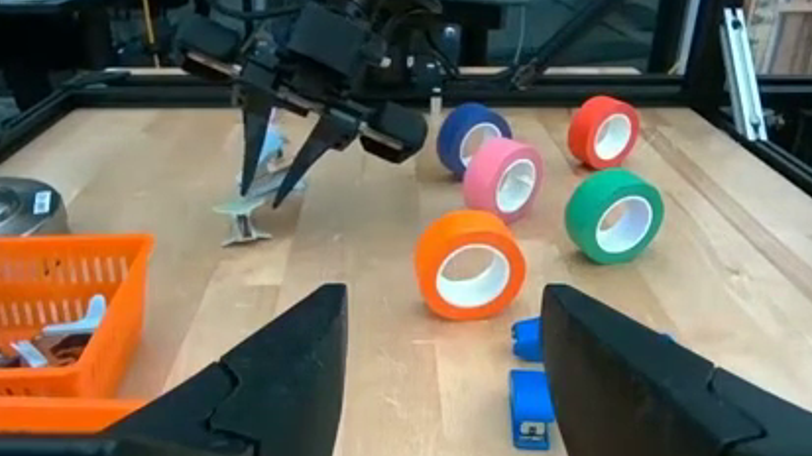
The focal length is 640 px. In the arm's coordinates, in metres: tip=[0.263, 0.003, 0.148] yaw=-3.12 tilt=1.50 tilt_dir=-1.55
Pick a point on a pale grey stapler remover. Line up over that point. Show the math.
Pale grey stapler remover: at (258, 195)
Where the gripper would land: below the picture
Gap right in the picture ≈ -0.103 m
Gap up in the picture ≈ 0.338 m
Picture right, in the arm's axes = (cos(yaw), sin(yaw)) = (cos(-3.12), sin(-3.12)) = (-1.000, -0.022)
Picture up, in the arm's axes = (-sin(yaw), cos(yaw)) = (0.022, -1.000)
Move = gap right * picture right + gap up * picture up = -0.103 * (-1.000, -0.022) + 0.338 * (0.022, -1.000) = (0.110, -0.336) m
Target = tip + move = (0.263, 0.003) + (0.110, -0.336) = (0.373, -0.333) m
Distance to move = sqrt(0.110^2 + (-0.336)^2) = 0.354 m
Lined up before the move (within 0.02 m)? 0.354 >= 0.02, so no
